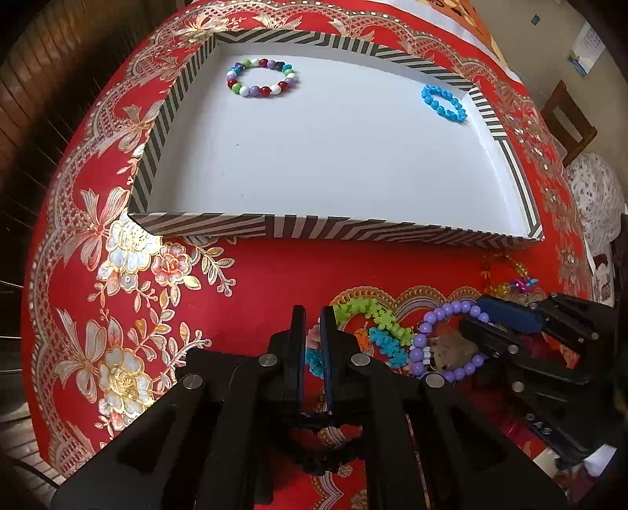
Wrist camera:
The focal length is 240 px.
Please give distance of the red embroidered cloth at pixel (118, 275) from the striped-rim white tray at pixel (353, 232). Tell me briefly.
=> About 15.9 centimetres, straight-line.
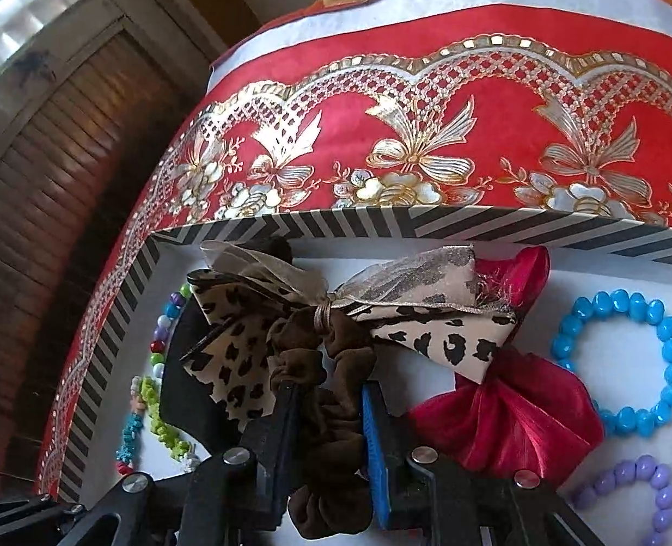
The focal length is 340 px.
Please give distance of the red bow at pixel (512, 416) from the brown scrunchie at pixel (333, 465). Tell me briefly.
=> About 5.9 centimetres, straight-line.
